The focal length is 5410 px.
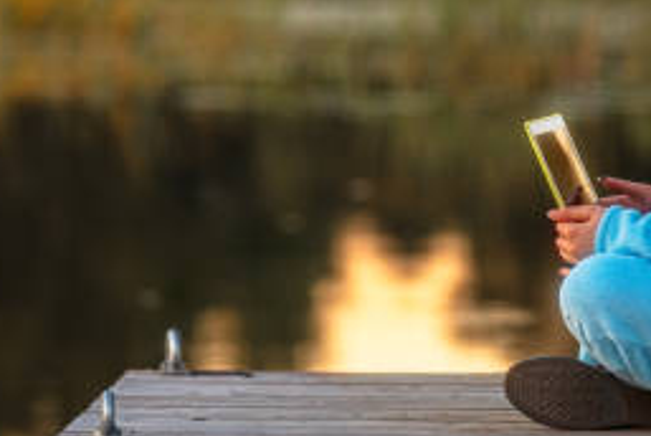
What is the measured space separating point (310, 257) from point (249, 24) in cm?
1884

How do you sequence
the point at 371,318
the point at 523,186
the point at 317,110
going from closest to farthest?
the point at 371,318
the point at 523,186
the point at 317,110

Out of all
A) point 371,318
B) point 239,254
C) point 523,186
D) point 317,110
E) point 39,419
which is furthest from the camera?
point 317,110

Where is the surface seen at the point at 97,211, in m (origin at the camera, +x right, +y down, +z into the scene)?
(-0.97, -0.03, 23.11)

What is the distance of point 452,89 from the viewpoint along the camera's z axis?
109 feet

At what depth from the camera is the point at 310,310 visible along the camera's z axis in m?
17.6

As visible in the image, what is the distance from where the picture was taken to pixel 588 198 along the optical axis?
8.60 m

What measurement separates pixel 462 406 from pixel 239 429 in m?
0.70

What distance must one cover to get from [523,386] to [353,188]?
15730 mm

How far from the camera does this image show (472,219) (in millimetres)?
22753

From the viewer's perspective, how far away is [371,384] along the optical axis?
10164 millimetres

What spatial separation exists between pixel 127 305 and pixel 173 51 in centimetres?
1990

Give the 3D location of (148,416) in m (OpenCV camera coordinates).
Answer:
(-0.30, 0.34, 9.21)

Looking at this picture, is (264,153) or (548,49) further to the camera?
(548,49)

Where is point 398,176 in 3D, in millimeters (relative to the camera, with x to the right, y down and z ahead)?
(345, -196, 25397)

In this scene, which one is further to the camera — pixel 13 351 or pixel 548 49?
pixel 548 49

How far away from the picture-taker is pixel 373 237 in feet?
70.6

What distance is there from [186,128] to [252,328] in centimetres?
1240

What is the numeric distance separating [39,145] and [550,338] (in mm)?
11368

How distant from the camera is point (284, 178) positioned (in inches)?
997

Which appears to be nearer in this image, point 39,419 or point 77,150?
point 39,419

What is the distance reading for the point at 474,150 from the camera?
89.6 ft

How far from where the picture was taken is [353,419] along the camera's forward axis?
921 cm
